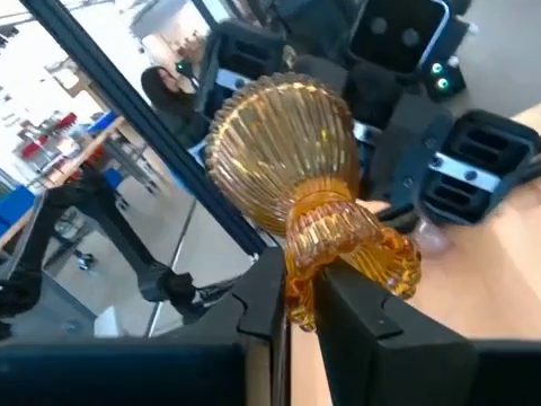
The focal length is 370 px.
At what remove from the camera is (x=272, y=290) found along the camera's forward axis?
0.08 m

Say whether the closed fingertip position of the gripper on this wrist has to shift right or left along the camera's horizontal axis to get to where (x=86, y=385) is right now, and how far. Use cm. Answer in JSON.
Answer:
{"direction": "left", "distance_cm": 2.7}

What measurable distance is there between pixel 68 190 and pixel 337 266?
28.69 inches

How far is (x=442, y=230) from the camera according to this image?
63.9 cm

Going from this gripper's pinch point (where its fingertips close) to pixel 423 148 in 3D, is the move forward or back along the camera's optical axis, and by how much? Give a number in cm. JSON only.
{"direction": "forward", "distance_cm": 8.3}

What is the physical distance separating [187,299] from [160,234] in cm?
315.0

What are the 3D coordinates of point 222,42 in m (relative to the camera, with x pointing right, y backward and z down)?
(-0.027, -0.208, -0.092)

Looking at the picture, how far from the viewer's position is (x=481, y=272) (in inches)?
21.30

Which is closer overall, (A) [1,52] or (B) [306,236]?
(B) [306,236]

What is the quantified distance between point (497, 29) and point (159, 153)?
3234 mm

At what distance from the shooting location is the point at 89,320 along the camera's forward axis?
132.6 cm

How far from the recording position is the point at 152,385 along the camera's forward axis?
3.5cm

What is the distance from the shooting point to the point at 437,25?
197mm

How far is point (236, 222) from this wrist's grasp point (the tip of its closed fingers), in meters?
0.58

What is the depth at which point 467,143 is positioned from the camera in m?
0.21

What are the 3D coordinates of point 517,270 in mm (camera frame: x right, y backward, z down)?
(345, -512, 94)

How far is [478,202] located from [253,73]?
0.499 ft

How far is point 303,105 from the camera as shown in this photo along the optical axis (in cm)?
13.2

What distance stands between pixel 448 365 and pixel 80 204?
2.591ft

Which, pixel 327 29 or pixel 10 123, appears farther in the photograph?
pixel 10 123

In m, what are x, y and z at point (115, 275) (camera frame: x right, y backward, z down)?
(-1.546, -3.628, 0.724)

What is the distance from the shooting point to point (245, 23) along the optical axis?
0.21m

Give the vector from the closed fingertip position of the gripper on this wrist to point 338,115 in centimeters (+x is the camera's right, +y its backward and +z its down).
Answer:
(1.5, -2.4, -5.0)

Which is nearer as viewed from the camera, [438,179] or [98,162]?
[438,179]

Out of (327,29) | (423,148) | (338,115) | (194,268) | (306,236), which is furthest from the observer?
(194,268)

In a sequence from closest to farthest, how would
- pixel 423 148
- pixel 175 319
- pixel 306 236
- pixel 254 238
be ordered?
pixel 306 236 < pixel 423 148 < pixel 254 238 < pixel 175 319

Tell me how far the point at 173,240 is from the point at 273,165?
352.0 cm
